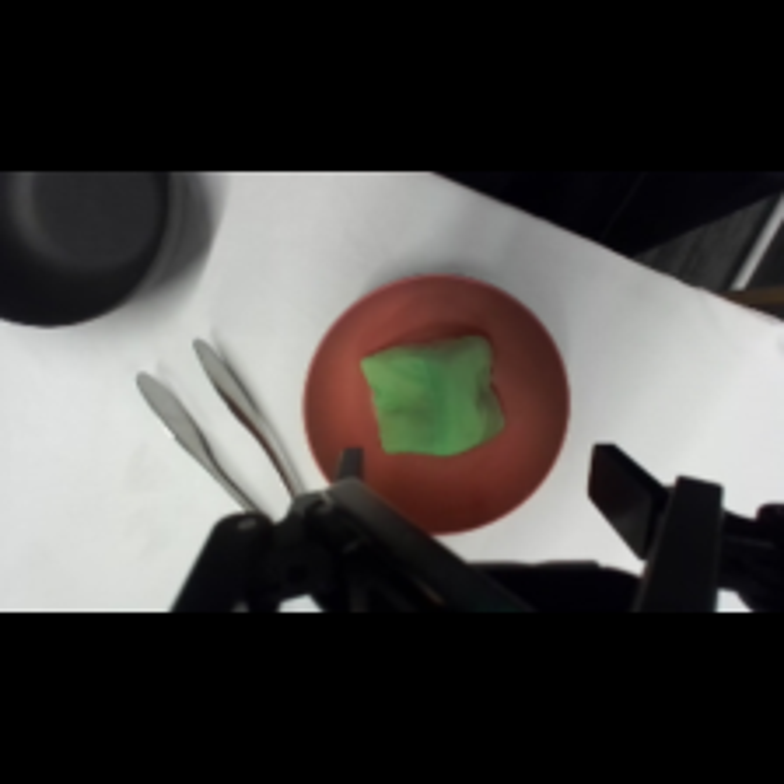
Locate a black bowl with one point.
=> (89, 246)
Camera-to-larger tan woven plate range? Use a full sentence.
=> This image doesn't seem to have a larger tan woven plate in it.
